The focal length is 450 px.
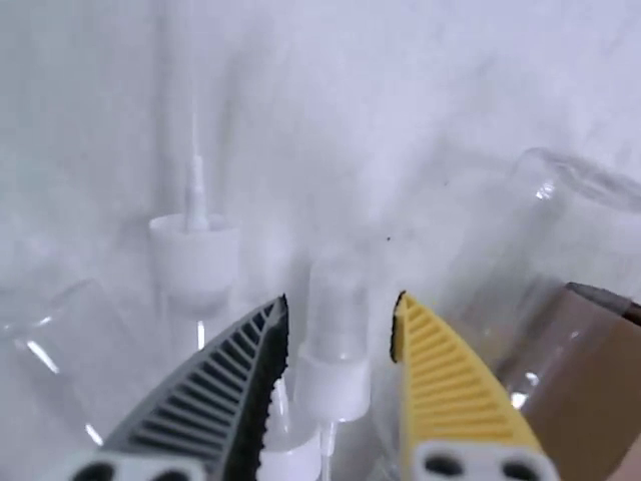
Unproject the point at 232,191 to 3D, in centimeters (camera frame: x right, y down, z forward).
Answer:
(-2.7, -1.5, 13.9)

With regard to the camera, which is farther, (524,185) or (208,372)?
(524,185)

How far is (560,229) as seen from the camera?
0.159 metres

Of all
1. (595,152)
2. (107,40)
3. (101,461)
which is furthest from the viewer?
(595,152)

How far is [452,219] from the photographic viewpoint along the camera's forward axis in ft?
0.501

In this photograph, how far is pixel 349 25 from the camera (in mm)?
137

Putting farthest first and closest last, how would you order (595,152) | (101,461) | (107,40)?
(595,152), (107,40), (101,461)

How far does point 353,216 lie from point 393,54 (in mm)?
52

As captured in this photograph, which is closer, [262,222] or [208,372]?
[208,372]

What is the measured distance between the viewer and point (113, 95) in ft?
0.419

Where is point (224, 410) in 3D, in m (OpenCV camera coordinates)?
(-0.019, 0.034, 0.090)

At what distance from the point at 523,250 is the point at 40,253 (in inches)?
6.06

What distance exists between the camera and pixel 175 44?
129 millimetres

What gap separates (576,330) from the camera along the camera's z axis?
162 mm

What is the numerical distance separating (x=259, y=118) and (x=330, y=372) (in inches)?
3.17

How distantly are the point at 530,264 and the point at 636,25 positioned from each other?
8.7cm

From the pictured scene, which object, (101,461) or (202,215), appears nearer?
(101,461)

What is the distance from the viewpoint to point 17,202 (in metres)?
0.126

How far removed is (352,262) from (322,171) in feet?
0.102

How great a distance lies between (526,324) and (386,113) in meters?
0.090

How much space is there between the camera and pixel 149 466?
7.7cm

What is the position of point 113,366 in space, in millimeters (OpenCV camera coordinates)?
(-64, 38, 140)

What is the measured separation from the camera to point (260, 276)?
0.144 m
